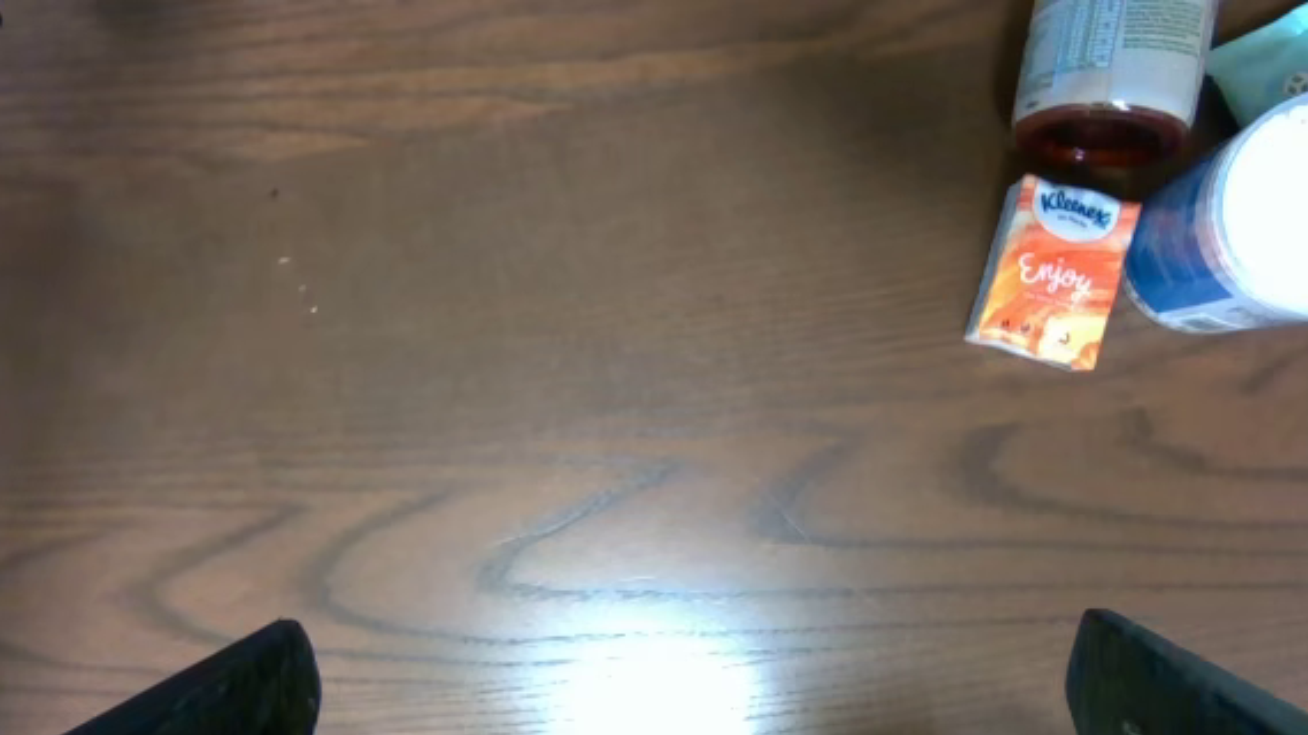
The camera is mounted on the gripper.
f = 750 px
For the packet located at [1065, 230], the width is 0.053 meters.
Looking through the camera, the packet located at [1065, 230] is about 0.310 meters away.
